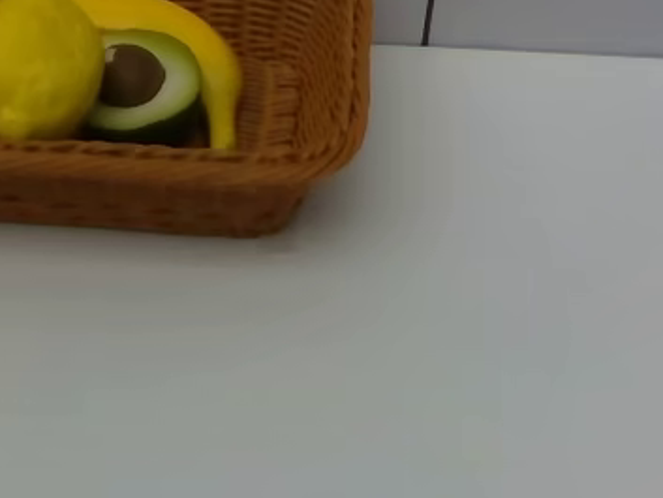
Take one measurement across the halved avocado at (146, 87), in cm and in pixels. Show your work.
Actual size ≈ 5.0 cm
Endpoints: (101, 84), (200, 91)
Size in pixels = √((200 - 101)² + (91 - 84)²) = 99 px
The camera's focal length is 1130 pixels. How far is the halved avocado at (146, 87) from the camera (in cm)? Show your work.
Depth = focal length · actual size / size in pixels = 1130 · 5.0 / 99 = 57.1 cm
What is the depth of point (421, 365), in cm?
50.5
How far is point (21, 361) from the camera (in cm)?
50.8
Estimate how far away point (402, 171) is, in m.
0.60
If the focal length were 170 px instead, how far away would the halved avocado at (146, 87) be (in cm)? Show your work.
Depth = focal length · actual size / size in pixels = 170 · 5.0 / 99 = 8.6 cm
